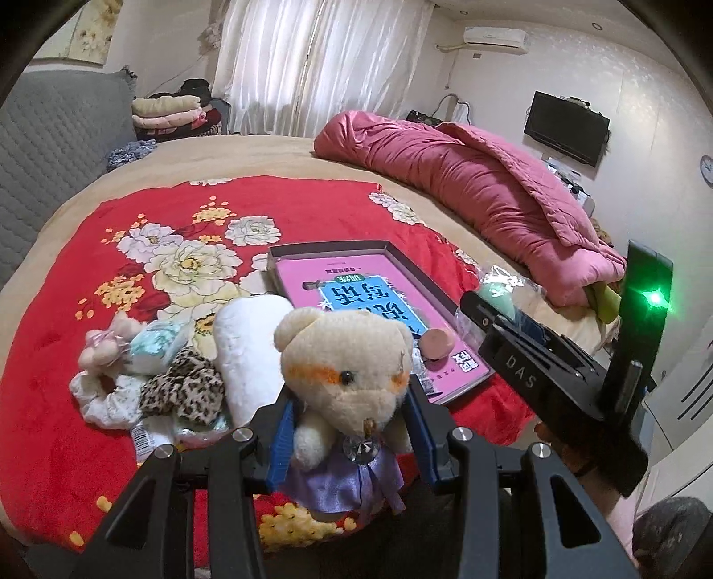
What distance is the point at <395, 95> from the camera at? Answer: 96.8 in.
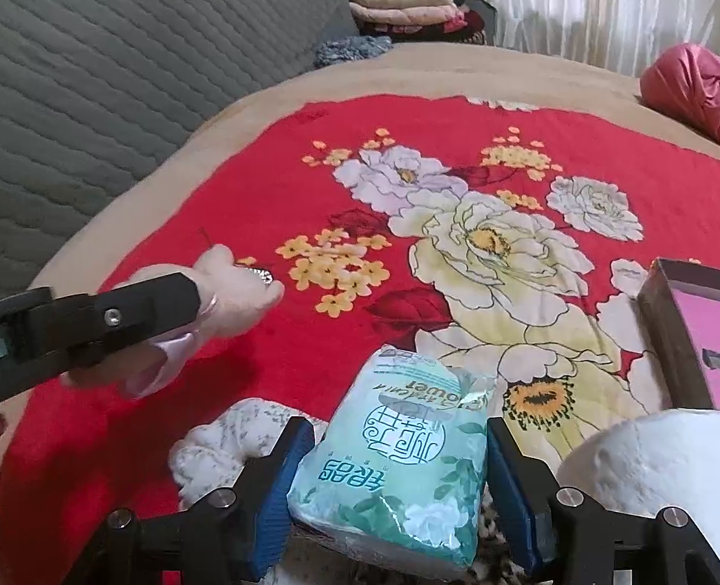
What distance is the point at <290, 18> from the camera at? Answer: 37.5 in.
